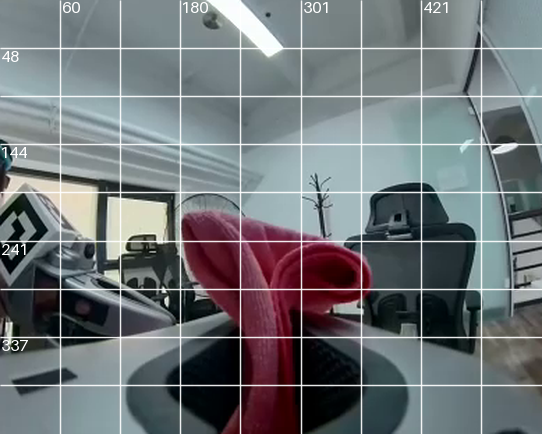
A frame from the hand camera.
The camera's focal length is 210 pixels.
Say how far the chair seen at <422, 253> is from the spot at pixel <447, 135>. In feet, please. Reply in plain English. About 6.1ft.
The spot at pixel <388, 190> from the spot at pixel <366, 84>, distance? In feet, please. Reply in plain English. About 7.5ft, straight-line.
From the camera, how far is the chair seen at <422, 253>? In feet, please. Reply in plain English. The depth is 2.3ft.
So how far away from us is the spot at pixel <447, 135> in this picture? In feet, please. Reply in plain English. That's 5.6ft.
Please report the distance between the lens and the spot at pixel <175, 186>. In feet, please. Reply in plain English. Depth: 8.5ft.
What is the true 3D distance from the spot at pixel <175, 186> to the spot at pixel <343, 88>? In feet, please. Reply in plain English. It comes to 8.5ft.
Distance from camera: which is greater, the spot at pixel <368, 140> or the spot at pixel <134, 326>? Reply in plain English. My answer is the spot at pixel <368, 140>.
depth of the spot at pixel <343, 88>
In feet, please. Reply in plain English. Approximately 8.1ft.
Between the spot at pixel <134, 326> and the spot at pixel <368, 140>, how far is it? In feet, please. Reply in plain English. Roughly 8.6ft in a straight line.
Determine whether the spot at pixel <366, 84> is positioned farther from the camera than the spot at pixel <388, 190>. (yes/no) yes
